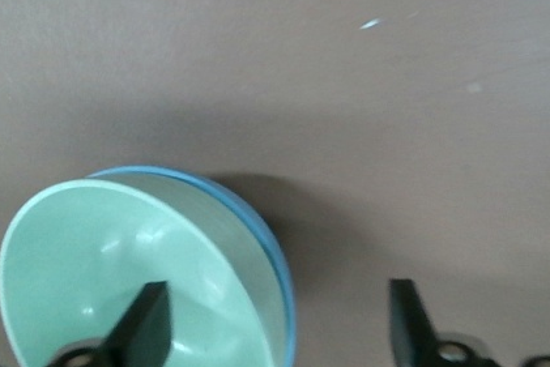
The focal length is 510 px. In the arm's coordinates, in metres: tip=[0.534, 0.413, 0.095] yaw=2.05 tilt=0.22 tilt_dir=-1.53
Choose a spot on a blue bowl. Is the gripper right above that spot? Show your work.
Blue bowl: pixel (275, 261)
Spot straight below the gripper: (326, 229)
Offset right in the picture ≈ -0.014 m
Offset up in the picture ≈ -0.003 m
Picture right, in the arm's axes = (cos(yaw), sin(yaw)) = (cos(2.05), sin(2.05)) = (-0.461, 0.887)
Picture up, in the arm's axes = (-sin(yaw), cos(yaw)) = (-0.887, -0.461)
Move = offset right × picture right + offset up × picture up = -0.014 × (-0.461, 0.887) + (-0.003) × (-0.887, -0.461) = (0.009, -0.011) m
Goal = tip + move = (0.534, 0.413) + (0.009, -0.011) = (0.543, 0.402) m
Length of the move = √(0.009² + (-0.011)²) = 0.014 m
Lined up (within 0.02 m)? 0.014 < 0.02, so yes
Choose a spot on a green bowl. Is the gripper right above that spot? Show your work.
Green bowl: pixel (114, 285)
Spot straight below the gripper: (326, 229)
Offset right in the picture ≈ -0.098 m
Offset up in the picture ≈ -0.022 m
Picture right, in the arm's axes = (cos(yaw), sin(yaw)) = (cos(2.05), sin(2.05)) = (-0.461, 0.887)
Picture up, in the arm's axes = (-sin(yaw), cos(yaw)) = (-0.887, -0.461)
Move = offset right × picture right + offset up × picture up = -0.098 × (-0.461, 0.887) + (-0.022) × (-0.887, -0.461) = (0.065, -0.077) m
Goal = tip + move = (0.534, 0.413) + (0.065, -0.077) = (0.599, 0.336) m
Length of the move = √(0.065² + (-0.077)²) = 0.101 m
Lined up (within 0.02 m)? 0.101 ≥ 0.02, so no
